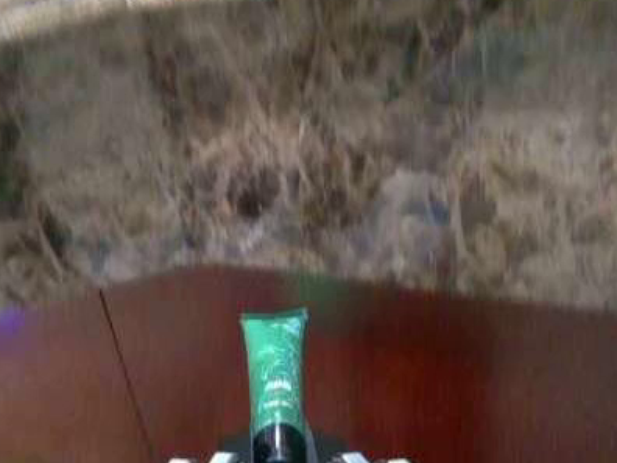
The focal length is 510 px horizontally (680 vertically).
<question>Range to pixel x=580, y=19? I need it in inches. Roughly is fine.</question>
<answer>Its depth is about 12in.</answer>
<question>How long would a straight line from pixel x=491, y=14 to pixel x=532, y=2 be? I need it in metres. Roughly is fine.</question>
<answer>Estimated: 0.02m.</answer>
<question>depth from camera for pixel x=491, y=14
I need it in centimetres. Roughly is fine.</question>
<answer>Roughly 32cm from the viewpoint.</answer>
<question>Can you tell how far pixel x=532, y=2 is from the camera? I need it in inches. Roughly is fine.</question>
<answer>Depth: 12in.</answer>
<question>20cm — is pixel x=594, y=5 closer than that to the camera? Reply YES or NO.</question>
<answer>NO</answer>
